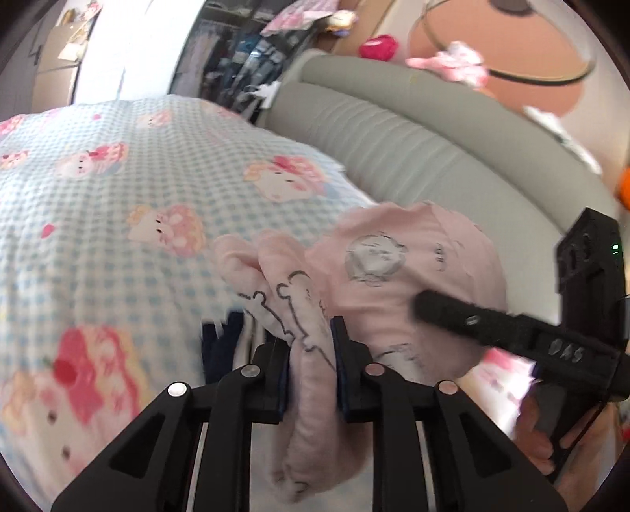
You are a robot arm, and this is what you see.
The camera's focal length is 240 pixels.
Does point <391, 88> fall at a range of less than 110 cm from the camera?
yes
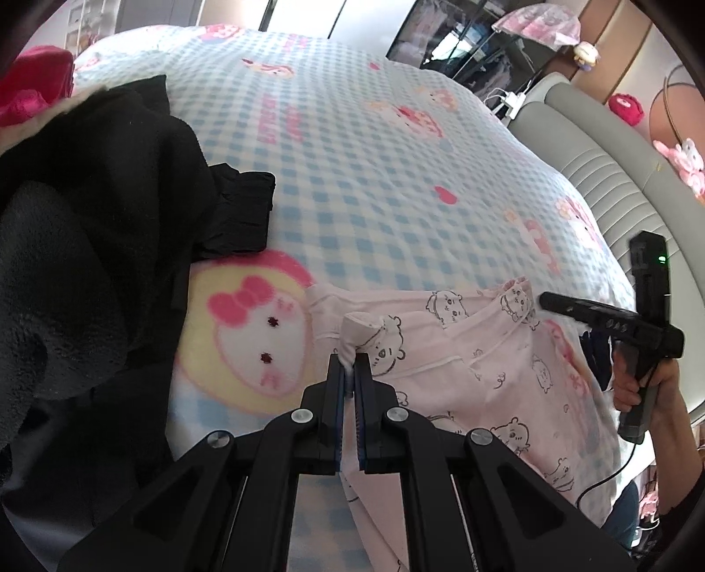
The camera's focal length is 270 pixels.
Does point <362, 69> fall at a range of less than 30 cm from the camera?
no
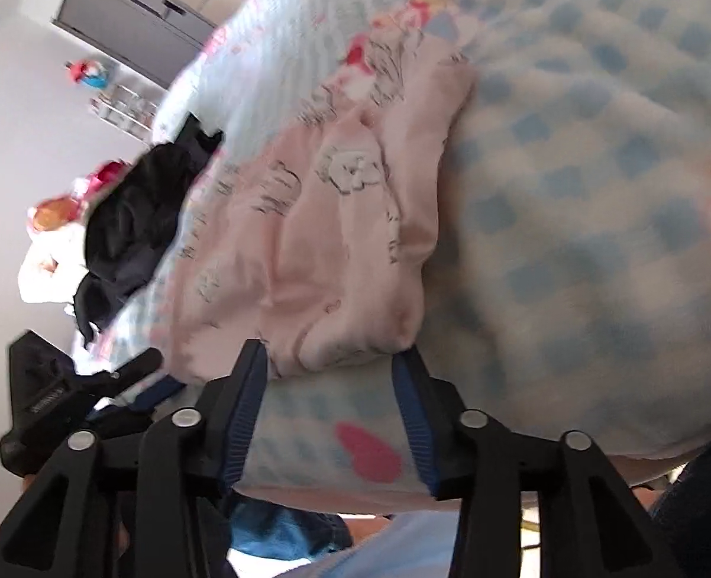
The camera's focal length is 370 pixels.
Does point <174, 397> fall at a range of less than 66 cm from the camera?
yes
